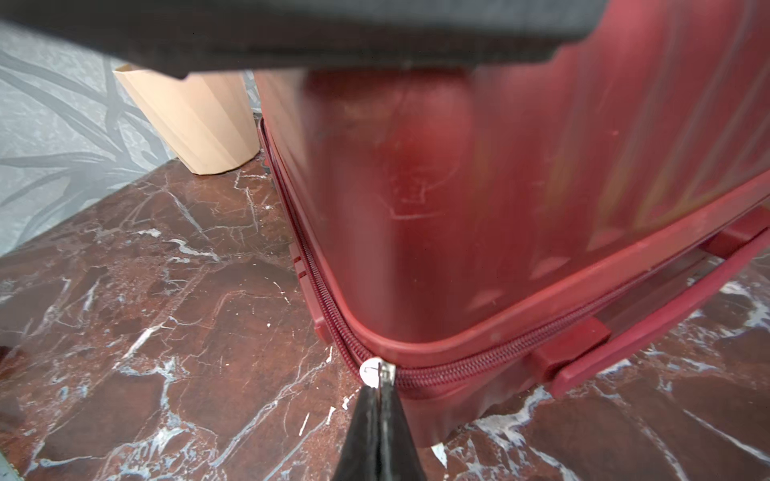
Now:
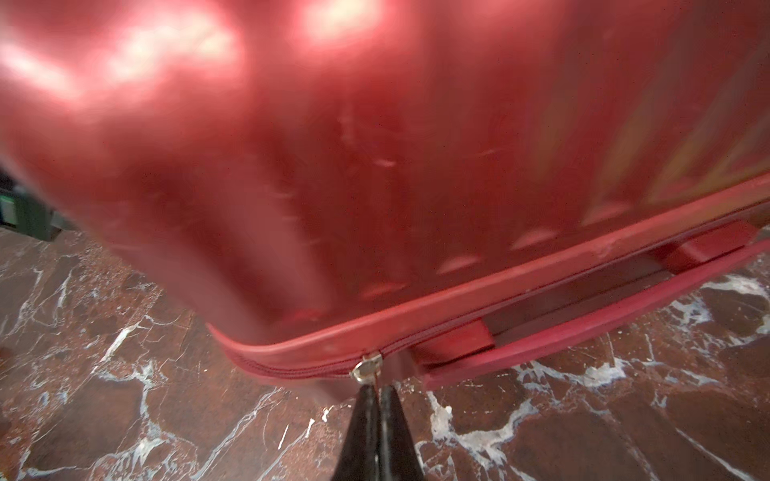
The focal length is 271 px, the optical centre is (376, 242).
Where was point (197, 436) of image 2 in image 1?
[217, 425]
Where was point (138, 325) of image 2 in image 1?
[162, 325]
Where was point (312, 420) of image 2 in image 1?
[332, 408]
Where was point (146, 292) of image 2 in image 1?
[171, 296]
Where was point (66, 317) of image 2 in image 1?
[91, 319]
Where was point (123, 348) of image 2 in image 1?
[146, 346]
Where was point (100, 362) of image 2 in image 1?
[122, 358]
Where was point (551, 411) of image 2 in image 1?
[564, 396]
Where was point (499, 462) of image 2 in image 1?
[518, 443]
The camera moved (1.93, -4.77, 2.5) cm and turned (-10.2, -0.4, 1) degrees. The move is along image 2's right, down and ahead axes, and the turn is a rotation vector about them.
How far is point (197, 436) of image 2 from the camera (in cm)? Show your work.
Match in image 1: (217, 425)
Lens distortion: small, but non-square pixels can throw off triangulation
Depth ≈ 22.5 cm
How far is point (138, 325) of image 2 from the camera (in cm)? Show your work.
Match in image 1: (162, 325)
Lens distortion: small
Without the rotation = (162, 325) rotated by (10.2, 0.4, -1) degrees = (174, 278)
Shift in y = 278 - 325 = -47 px
Pixels from centre = 278 - 242 = 36 px
Depth = (focal length × move down - pixels from centre × move ahead) / shift = (271 × (-4.77) - 36 × 2.5) / (-47) = (-1292.67 - 90) / (-47) = -1382.67 / (-47) = 29.4 cm
